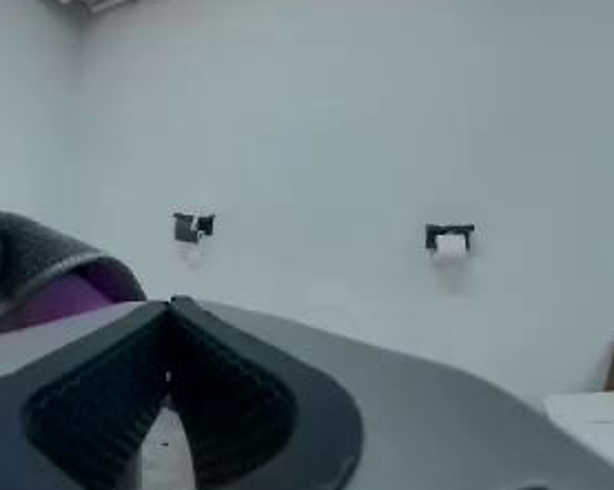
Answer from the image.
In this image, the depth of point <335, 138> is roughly 1.5 m.
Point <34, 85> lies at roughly 1.4 m from the camera.
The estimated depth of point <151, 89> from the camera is 1.6 m.
